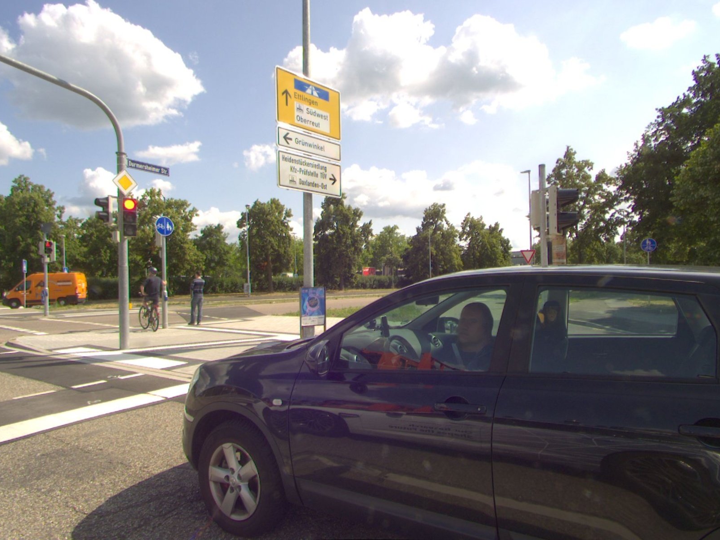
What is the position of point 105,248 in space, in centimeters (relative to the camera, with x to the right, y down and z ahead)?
(-2834, -230, 4943)

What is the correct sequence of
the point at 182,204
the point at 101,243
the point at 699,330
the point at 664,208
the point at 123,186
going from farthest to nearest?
the point at 101,243
the point at 182,204
the point at 664,208
the point at 123,186
the point at 699,330

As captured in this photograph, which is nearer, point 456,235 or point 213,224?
point 213,224

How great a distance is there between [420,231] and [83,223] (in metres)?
46.6

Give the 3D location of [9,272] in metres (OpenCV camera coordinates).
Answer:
(-36.65, 0.25, 46.47)

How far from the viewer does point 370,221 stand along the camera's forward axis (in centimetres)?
5347

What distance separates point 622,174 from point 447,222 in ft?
116

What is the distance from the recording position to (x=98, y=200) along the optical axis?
945 centimetres

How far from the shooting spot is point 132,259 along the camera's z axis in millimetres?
41144

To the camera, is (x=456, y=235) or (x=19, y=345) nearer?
(x=19, y=345)

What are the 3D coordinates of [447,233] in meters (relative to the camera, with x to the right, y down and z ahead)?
(13.14, -5.18, 66.00)

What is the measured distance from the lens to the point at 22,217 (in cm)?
4741

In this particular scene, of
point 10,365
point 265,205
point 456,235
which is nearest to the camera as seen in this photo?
point 10,365

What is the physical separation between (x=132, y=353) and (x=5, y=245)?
59487 mm

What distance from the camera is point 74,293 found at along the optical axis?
32688 millimetres

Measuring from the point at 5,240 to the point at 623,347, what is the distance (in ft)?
200

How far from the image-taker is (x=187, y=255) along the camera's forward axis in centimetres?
4058

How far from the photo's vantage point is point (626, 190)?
33677 mm

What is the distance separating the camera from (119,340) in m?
11.1

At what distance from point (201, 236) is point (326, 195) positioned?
43.6 meters

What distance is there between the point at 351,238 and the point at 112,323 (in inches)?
1508

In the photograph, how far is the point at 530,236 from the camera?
30803 mm

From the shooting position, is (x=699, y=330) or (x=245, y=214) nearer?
(x=699, y=330)
